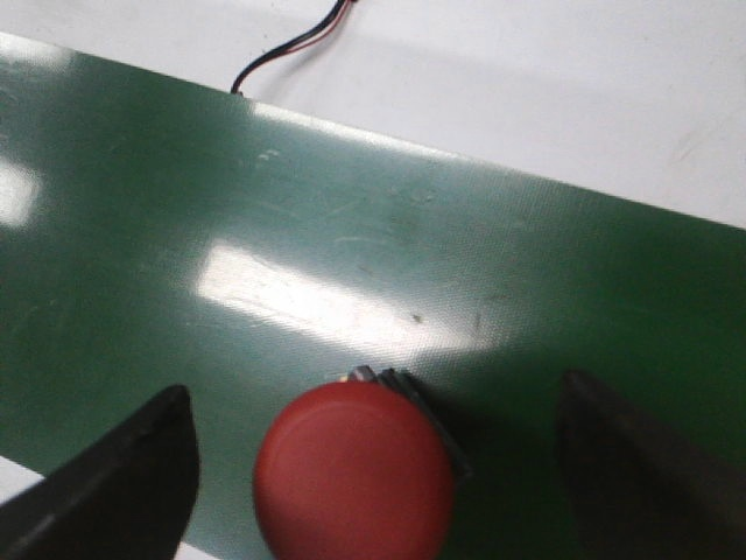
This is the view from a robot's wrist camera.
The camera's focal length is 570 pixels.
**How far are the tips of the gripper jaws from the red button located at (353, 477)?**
~1.8 centimetres

